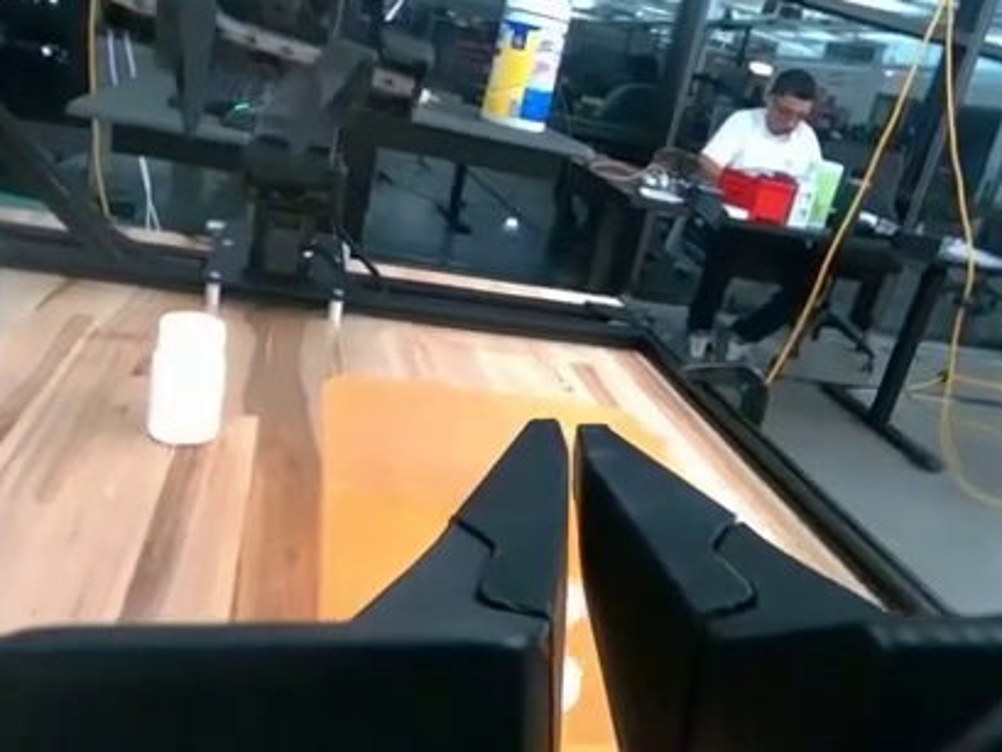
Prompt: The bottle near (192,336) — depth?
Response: ~46.3cm

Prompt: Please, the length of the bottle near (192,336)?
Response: ~7.8cm

